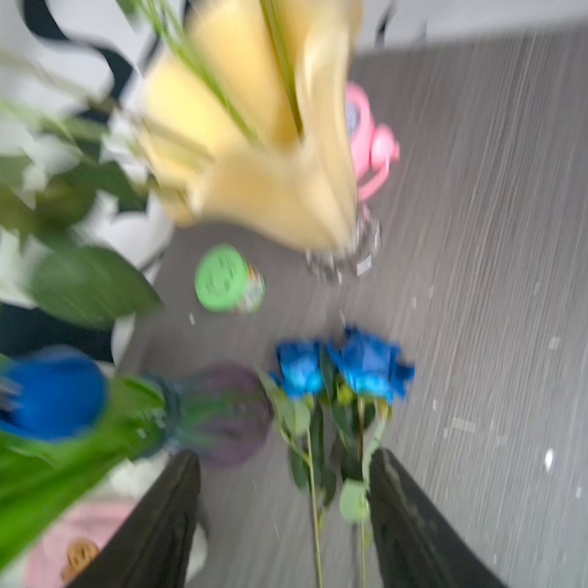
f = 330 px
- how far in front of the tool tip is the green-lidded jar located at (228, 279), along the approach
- 26.8 centimeters.
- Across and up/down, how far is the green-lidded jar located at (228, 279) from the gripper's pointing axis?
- 5.5 centimeters left, then 7.5 centimeters down.
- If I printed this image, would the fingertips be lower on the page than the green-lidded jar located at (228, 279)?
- Yes.
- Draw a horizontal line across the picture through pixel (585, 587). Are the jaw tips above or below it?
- Above.
